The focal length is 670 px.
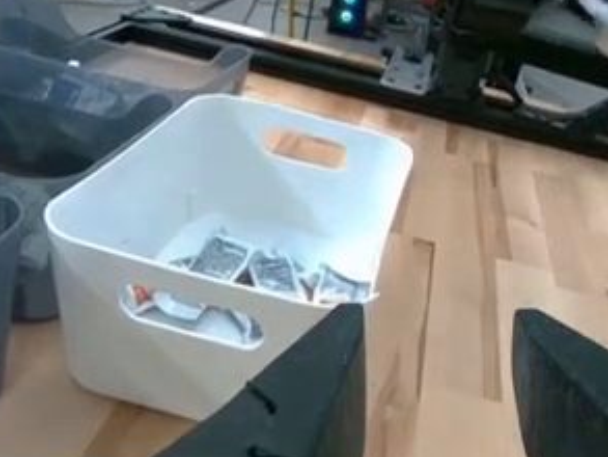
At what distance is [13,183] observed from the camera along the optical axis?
355 millimetres

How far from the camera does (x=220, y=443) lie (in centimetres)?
6.5

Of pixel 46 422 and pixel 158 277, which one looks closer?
pixel 158 277

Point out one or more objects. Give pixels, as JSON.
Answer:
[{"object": "tray", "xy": [235, 271]}]

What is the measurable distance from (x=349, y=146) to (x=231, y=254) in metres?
0.104

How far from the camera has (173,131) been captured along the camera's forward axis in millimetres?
416

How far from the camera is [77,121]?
0.495 metres

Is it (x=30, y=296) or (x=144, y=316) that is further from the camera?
(x=30, y=296)

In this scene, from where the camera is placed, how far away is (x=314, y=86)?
31.13 inches

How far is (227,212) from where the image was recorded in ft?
1.588

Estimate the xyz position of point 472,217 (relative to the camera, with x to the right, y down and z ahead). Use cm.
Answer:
(14.4, -1.0, 56.2)

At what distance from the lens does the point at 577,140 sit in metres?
0.733

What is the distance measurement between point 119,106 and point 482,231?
29.5 cm

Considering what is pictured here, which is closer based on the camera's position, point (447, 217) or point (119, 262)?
point (119, 262)

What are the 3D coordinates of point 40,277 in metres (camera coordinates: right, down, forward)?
(-0.133, 0.025, 0.361)

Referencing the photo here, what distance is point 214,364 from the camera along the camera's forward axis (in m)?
0.313

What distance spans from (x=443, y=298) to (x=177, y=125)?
0.209 metres
